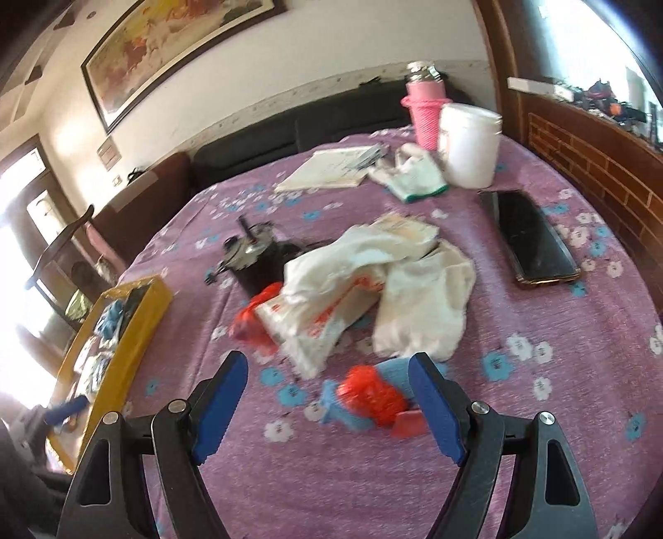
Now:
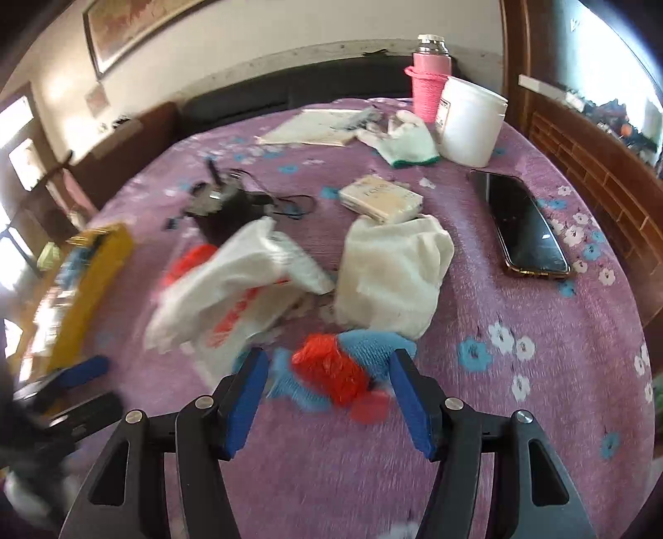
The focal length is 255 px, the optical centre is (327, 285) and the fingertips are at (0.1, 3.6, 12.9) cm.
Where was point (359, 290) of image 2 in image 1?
[394, 322]
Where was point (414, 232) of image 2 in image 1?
[438, 264]
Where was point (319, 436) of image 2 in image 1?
[366, 453]
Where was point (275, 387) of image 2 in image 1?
[325, 415]
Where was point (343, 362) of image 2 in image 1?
[383, 388]
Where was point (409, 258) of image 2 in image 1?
[436, 289]
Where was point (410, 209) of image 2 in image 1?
[428, 241]
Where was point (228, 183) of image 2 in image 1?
[260, 235]
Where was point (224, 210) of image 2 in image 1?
[258, 261]
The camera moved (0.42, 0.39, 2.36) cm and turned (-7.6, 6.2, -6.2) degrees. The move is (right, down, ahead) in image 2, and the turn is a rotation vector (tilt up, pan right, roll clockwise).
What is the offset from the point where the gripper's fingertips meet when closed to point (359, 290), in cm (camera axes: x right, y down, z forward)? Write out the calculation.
Match in image 1: (394, 322)
Lens distortion: small
Without the rotation = (394, 322) rotated by (7.6, -6.2, 6.2) degrees = (362, 293)
Disparity in x = 362 - 359 = 3 px, too small to triangulate
Depth by eye: about 15.3 cm
Right of the camera = (x - centre x) * depth / focal length = (359 - 327) * 15.3 / 255 = 1.9 cm
Down from the camera = (y - centre y) * depth / focal length = (290 - 285) * 15.3 / 255 = 0.3 cm
From the fingertips = (right, down, depth) - fingertips = (1.9, 0.3, 15.3) - (0.1, 3.6, 12.9) = (1.8, -3.3, 2.4) cm
If I closed now, would that point be between the fingertips? no
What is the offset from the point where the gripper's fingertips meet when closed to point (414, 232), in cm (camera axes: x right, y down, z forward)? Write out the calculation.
Match in image 1: (438, 264)
Lens distortion: small
Without the rotation = (438, 264) rotated by (7.6, -6.2, 6.2) degrees = (411, 241)
Disparity in y = 241 - 232 = 9 px, too small to triangulate
Depth by eye: about 18.5 cm
Right of the camera: about 6.7 cm
Down from the camera: about -4.1 cm
From the fingertips = (right, down, depth) - fingertips = (6.7, -4.1, 18.5) - (0.1, 3.6, 12.9) = (6.6, -7.7, 5.6) cm
If I closed now, would that point be between the fingertips? no
